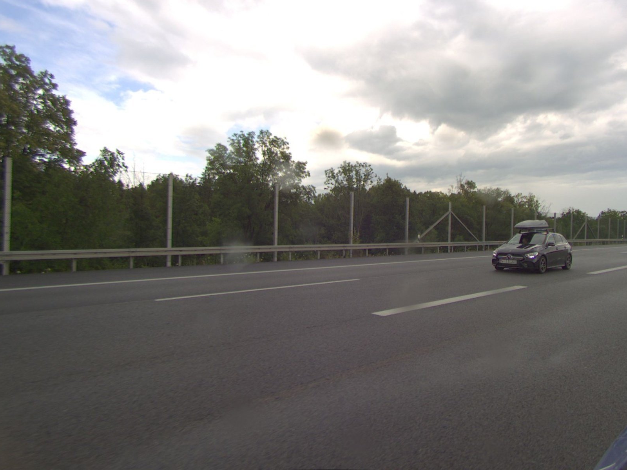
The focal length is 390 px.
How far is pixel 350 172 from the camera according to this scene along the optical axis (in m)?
75.4

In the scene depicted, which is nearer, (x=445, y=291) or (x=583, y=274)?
(x=445, y=291)

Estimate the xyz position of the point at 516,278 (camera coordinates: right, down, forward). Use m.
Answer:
(6.41, 1.33, 12.03)

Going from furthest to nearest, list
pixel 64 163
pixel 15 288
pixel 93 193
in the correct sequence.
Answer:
pixel 64 163 → pixel 93 193 → pixel 15 288

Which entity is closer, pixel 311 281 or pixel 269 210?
pixel 311 281

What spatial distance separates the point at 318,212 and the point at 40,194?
136ft

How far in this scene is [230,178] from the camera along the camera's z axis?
46.4 m

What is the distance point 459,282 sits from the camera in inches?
438

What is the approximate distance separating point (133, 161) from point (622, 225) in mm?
78030

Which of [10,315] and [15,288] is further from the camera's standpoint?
[15,288]

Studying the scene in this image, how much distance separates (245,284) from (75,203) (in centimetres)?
3180

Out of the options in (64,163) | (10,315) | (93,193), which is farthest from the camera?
(64,163)

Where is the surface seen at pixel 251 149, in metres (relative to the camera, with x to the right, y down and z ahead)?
(-6.75, -9.01, 42.94)

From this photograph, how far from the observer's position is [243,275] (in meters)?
12.8

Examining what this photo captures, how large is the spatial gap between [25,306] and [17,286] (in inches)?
142

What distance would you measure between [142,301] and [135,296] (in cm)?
71

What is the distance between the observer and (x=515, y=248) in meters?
14.5

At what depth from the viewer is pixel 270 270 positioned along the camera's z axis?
14746 millimetres

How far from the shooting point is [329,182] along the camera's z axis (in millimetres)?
77550

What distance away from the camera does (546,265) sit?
14201 mm

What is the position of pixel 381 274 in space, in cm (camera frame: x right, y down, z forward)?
(237, 130, 1334)

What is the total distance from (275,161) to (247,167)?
5238 mm

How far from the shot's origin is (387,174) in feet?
208
